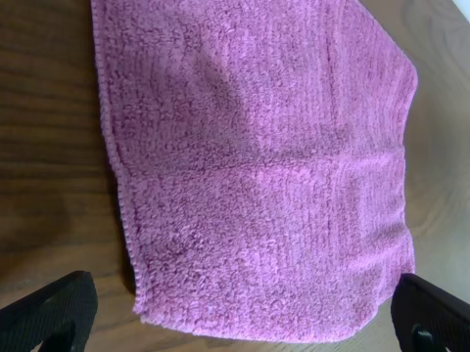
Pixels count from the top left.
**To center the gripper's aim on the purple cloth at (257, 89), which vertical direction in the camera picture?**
Up

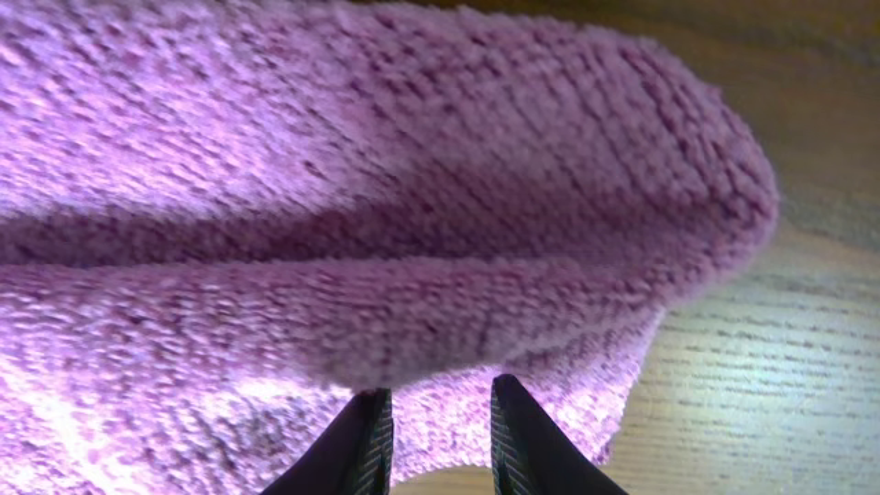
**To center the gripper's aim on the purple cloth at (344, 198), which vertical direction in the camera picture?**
Up

